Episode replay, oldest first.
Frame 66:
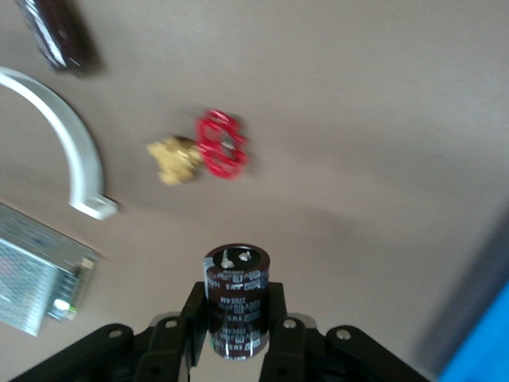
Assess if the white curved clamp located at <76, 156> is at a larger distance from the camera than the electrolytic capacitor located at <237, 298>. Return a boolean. True
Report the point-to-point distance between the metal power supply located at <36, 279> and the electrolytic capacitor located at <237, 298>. About 25.1 centimeters.
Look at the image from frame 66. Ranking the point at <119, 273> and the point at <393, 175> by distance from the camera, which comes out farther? The point at <119, 273>.
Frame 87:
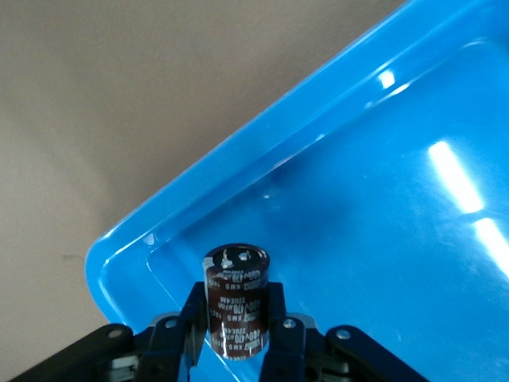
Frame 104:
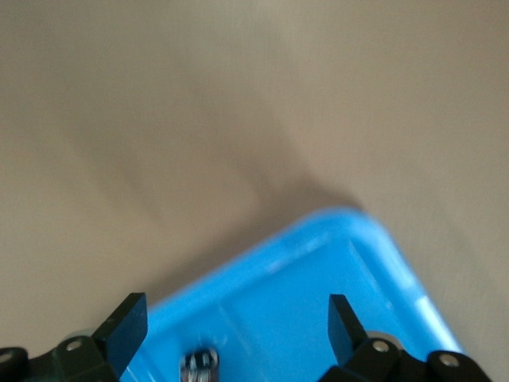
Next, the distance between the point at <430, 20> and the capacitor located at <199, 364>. About 28.2 centimeters.
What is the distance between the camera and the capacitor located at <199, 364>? About 23.3 centimeters.
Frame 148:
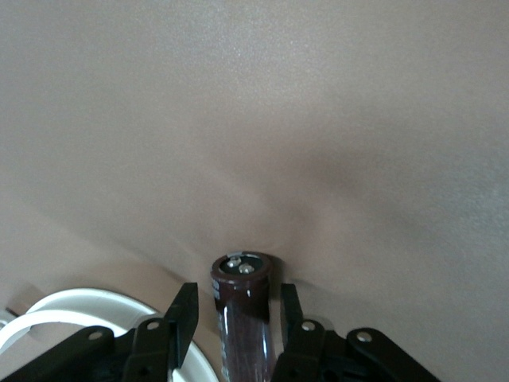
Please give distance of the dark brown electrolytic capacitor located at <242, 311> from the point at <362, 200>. About 7.5 centimeters.
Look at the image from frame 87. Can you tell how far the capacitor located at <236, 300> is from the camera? About 13.0 centimeters.
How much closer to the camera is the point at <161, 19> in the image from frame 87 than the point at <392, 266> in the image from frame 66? 13.3 centimeters.
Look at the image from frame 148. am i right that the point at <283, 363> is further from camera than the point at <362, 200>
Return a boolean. False
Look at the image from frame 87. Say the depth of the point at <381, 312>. About 16.2 centimeters.
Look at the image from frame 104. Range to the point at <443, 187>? About 19.8 centimeters.
